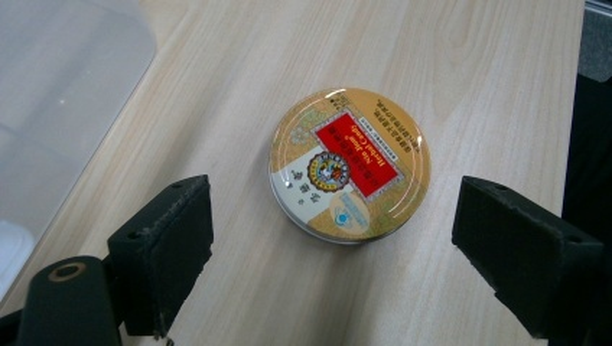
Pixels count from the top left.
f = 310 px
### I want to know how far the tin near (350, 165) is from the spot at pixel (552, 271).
8.1 cm

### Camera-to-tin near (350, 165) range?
13.5 cm

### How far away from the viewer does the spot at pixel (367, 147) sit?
13.8 cm

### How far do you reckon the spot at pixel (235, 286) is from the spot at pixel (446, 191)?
11.2 cm

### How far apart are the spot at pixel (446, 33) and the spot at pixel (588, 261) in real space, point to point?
16.6 cm

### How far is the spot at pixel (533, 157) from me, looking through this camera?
16.6 cm

